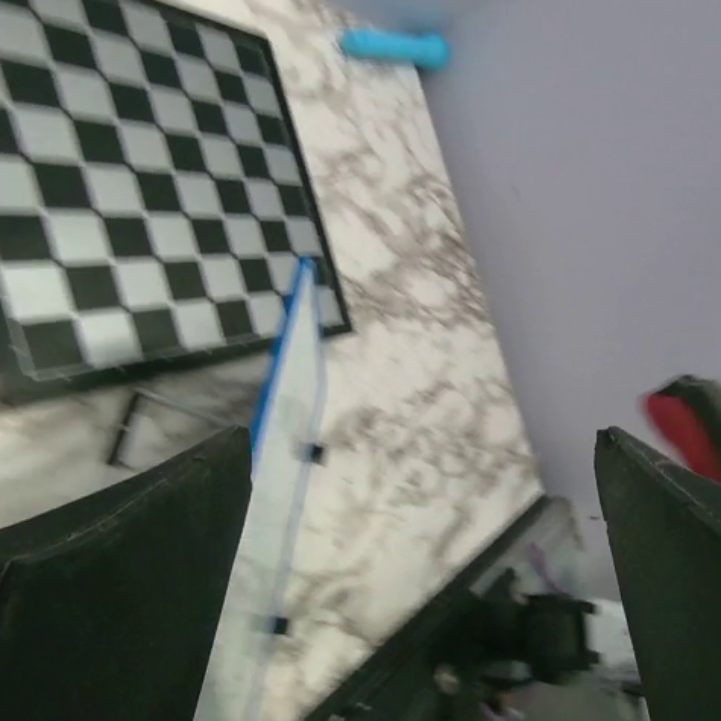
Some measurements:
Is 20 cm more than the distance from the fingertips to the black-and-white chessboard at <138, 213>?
No.
